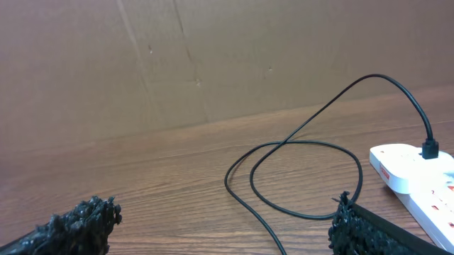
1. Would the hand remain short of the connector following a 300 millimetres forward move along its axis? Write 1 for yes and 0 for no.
0
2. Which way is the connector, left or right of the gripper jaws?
Right.
